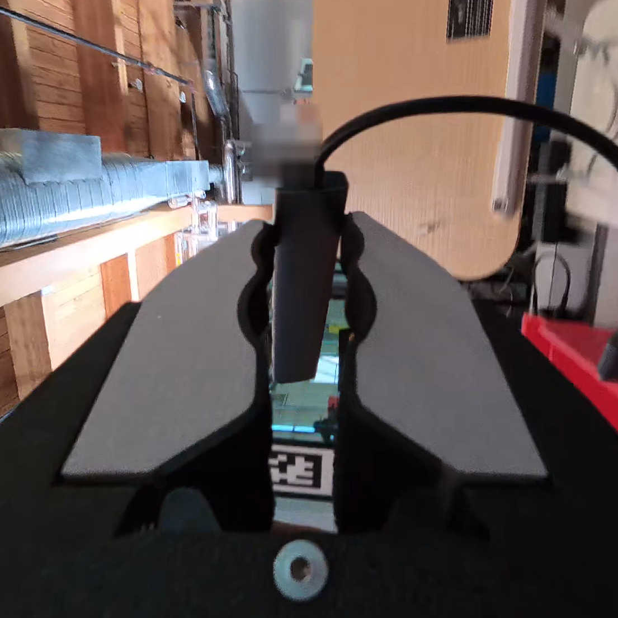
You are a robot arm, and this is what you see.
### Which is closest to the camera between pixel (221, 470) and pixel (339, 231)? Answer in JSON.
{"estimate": "pixel (221, 470)"}

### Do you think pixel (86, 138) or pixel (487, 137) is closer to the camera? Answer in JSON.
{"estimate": "pixel (487, 137)"}

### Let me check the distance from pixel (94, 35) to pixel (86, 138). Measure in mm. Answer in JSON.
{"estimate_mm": 1888}

